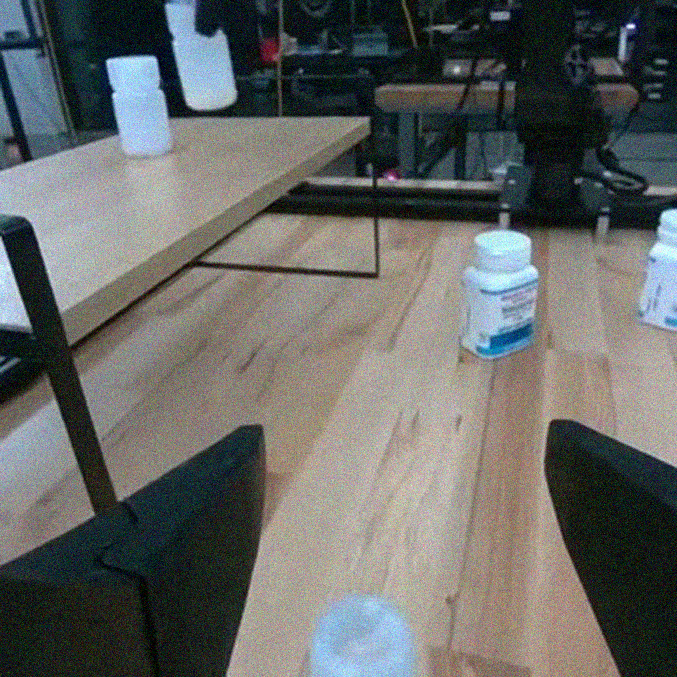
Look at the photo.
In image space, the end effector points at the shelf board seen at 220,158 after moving up.
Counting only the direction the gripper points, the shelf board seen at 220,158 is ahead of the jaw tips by 31.9cm.
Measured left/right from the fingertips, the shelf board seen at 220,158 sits 9.5cm left.
